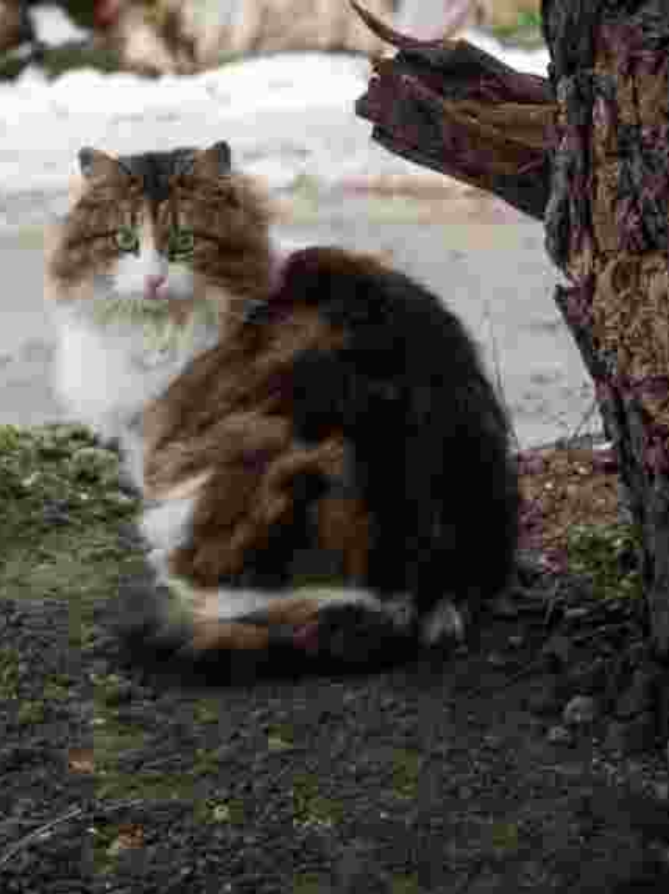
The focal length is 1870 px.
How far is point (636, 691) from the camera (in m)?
2.56
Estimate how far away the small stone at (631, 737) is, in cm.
250.6
